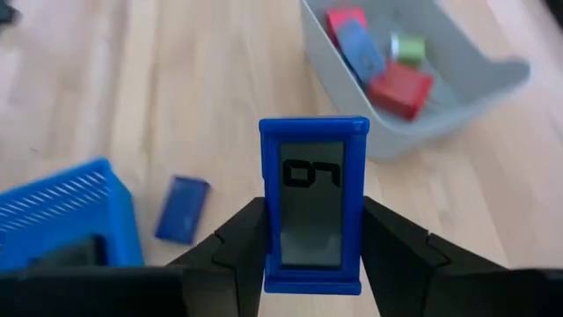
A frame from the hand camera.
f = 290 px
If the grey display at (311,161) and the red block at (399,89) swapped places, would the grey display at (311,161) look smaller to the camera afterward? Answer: yes
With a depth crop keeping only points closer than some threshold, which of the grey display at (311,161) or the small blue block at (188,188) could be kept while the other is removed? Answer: the grey display
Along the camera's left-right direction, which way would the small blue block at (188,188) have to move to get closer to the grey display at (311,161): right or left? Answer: right
